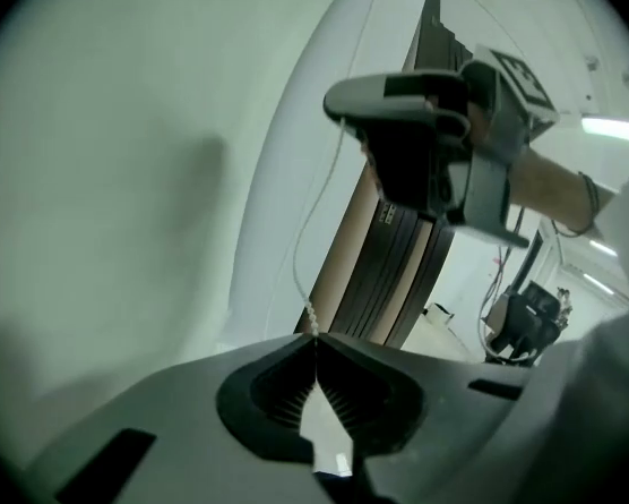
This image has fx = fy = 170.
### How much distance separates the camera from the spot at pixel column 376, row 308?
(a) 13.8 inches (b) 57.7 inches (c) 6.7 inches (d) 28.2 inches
d

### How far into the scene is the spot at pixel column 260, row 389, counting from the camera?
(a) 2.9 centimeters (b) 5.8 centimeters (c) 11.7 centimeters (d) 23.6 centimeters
b

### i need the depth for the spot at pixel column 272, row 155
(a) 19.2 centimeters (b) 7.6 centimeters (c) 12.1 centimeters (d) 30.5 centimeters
d

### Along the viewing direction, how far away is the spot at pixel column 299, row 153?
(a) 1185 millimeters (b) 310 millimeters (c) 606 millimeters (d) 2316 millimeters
b

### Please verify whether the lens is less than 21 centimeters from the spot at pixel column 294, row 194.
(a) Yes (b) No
b

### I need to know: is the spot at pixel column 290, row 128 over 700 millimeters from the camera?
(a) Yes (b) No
b

